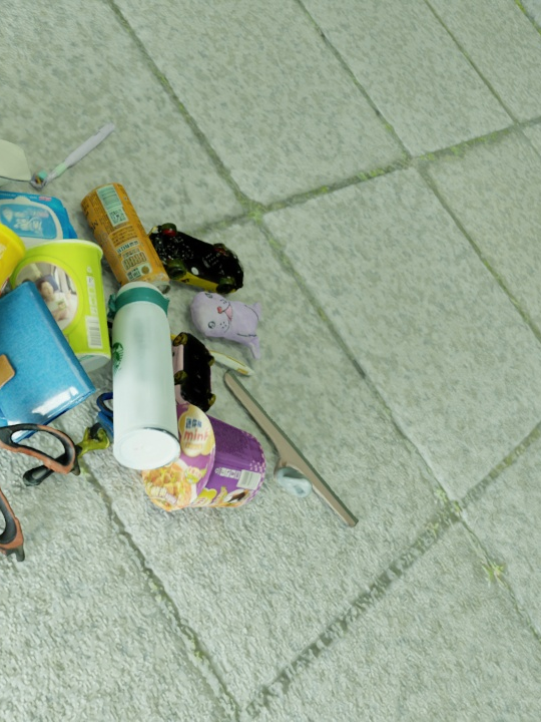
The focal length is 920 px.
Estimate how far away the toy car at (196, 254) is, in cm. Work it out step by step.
Opposite edges: (149, 238), (243, 277)
Real size across the view ≈ 12.9 cm
Size in pixels = √((243 - 149)² + (277 - 238)²) = 102 px
Depth = focal length · real size / size in pixels = 920 · 12.9 / 102 = 116.4 cm
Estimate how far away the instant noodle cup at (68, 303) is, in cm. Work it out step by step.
Opposite edges: (87, 240), (87, 372)
Real size across the view ≈ 13.8 cm
Size in pixels = 372 - 240 = 132 px
Depth = focal length · real size / size in pixels = 920 · 13.8 / 132 = 96.2 cm
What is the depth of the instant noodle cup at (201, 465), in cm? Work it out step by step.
Opposite edges: (178, 428), (266, 472)
Real size across the view ≈ 10.5 cm
Size in pixels = √((266 - 178)² + (472 - 428)²) = 98 px
Depth = focal length · real size / size in pixels = 920 · 10.5 / 98 = 98.6 cm
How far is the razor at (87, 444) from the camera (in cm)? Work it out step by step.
Opposite edges: (25, 484), (112, 413)
Real size across the view ≈ 11.5 cm
Size in pixels = √((112 - 25)² + (484 - 413)²) = 112 px
Depth = focal length · real size / size in pixels = 920 · 11.5 / 112 = 94.5 cm
